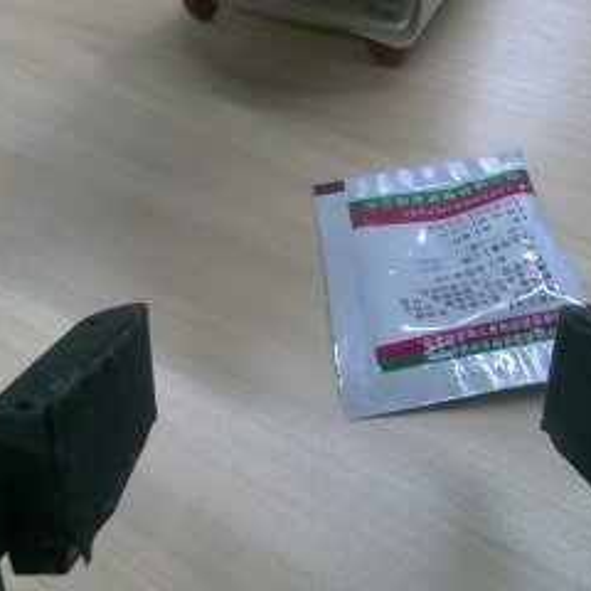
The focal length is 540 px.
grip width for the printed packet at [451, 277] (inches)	2.5
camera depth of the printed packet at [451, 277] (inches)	5.9
